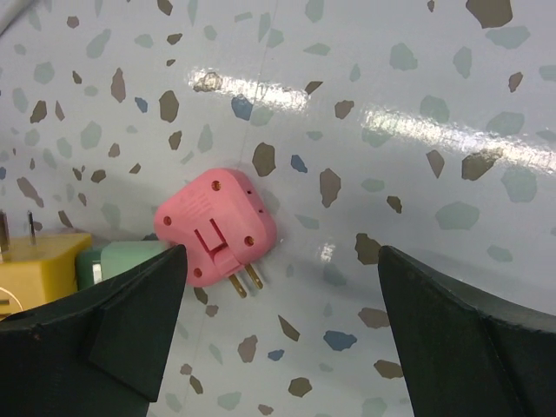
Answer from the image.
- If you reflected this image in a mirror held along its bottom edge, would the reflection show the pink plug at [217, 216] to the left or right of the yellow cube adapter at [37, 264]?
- right
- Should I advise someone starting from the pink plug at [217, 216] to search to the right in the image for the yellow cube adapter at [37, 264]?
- no
